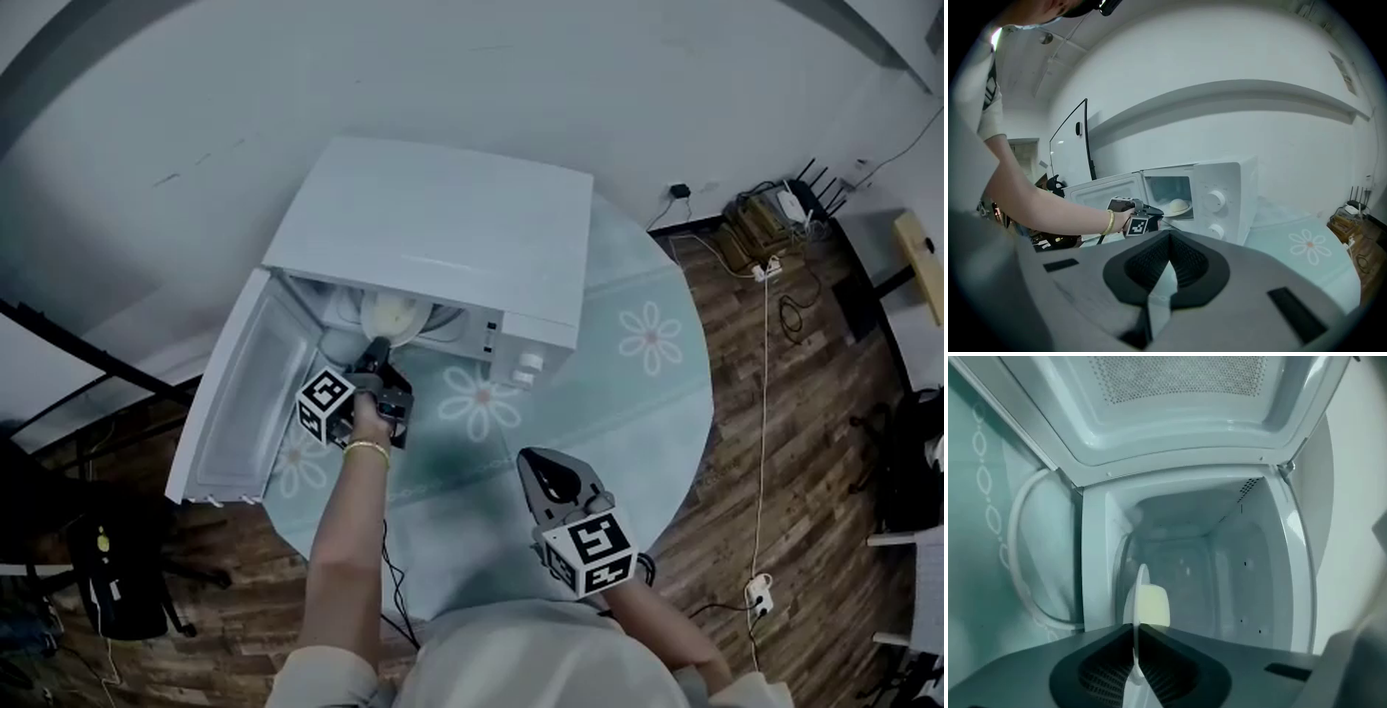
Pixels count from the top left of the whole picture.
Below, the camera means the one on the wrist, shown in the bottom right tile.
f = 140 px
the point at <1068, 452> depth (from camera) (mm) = 98
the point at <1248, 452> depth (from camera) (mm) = 130
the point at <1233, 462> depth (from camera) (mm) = 141
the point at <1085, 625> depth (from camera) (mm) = 106
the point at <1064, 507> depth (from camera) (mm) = 127
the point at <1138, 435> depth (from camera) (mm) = 106
